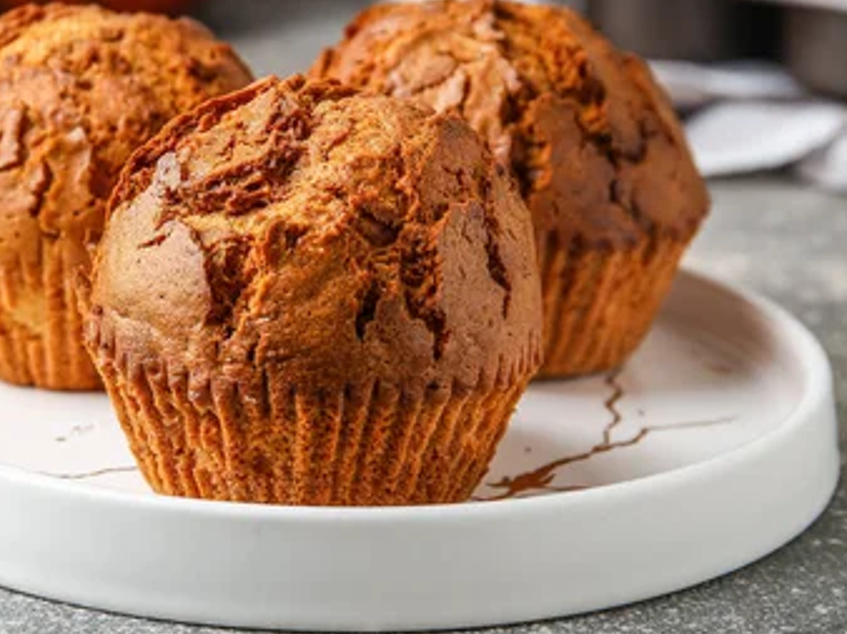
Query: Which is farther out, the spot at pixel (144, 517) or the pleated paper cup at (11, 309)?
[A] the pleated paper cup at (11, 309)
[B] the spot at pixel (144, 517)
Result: [A]
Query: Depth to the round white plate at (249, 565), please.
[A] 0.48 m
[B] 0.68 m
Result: [A]
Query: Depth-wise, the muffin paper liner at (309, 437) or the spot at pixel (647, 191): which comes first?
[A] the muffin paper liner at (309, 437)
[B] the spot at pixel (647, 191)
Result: [A]
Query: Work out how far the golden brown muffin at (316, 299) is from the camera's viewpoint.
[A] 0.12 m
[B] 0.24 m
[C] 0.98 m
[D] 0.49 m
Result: [D]
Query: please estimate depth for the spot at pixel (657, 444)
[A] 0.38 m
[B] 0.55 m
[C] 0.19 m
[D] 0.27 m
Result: [B]
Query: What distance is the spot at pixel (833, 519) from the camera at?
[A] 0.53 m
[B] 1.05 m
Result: [A]
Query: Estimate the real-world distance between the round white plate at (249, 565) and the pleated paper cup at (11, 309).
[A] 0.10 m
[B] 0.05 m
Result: [A]
